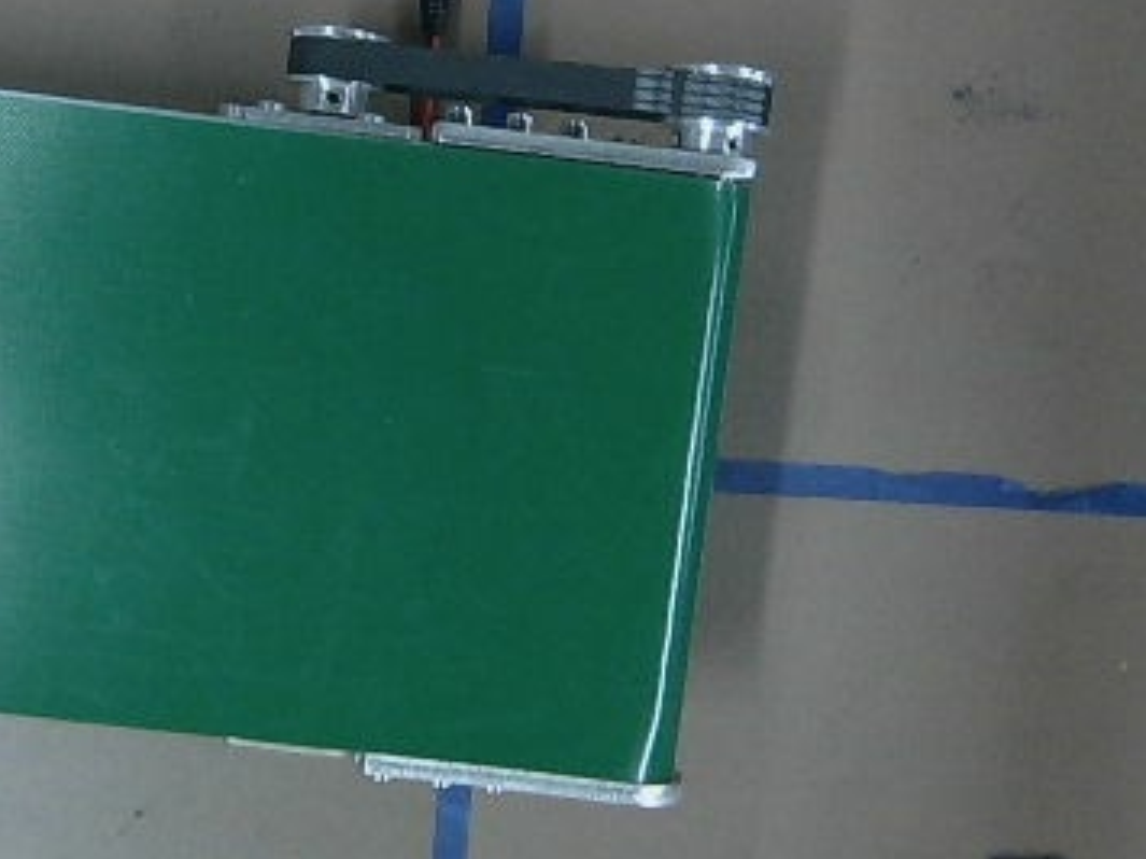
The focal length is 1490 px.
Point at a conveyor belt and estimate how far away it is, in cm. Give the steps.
Pixel: (20, 444)
Endpoints: (8, 710), (66, 102)
Size in the image = √((66 − 8)² + (710 − 102)²) = 611 px
Actual size ≈ 15.1 cm
Depth = focal length × actual size / size in the image = 1490 × 15.1 / 611 = 36.8 cm
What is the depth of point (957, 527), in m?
0.441
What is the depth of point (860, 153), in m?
0.432
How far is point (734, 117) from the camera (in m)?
0.359
